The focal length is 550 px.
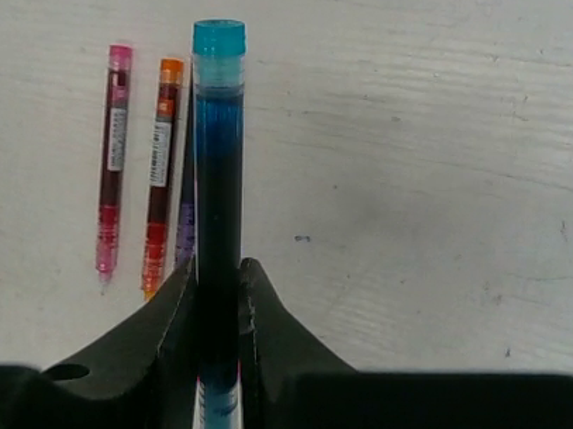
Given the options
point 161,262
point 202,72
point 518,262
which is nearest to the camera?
point 202,72

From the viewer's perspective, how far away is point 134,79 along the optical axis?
25.8 centimetres

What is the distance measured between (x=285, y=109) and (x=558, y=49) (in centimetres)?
10.7

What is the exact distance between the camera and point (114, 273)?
277 mm

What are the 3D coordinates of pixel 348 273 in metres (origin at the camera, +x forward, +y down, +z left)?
(0.245, 0.026, -0.027)

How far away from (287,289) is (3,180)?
166mm

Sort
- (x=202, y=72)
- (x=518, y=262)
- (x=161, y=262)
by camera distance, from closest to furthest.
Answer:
(x=202, y=72) → (x=518, y=262) → (x=161, y=262)

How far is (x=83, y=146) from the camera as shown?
271mm

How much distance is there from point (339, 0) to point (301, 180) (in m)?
0.077

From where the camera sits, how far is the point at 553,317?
0.741 feet

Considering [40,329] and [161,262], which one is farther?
[40,329]

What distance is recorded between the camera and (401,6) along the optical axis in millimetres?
223

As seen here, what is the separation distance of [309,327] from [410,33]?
0.134 metres

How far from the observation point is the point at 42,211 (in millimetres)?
283

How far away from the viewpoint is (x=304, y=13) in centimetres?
23.3

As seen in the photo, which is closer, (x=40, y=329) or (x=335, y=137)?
(x=335, y=137)

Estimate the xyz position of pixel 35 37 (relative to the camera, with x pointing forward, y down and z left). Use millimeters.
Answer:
(269, -90, 127)

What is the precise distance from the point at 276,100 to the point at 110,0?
9.6 cm

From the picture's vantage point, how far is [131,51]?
0.255 meters

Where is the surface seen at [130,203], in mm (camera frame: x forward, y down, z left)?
(268, -6, 78)

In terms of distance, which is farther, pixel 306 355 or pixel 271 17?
pixel 271 17

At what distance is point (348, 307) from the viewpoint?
247 mm

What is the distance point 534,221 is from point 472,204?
2.4 cm
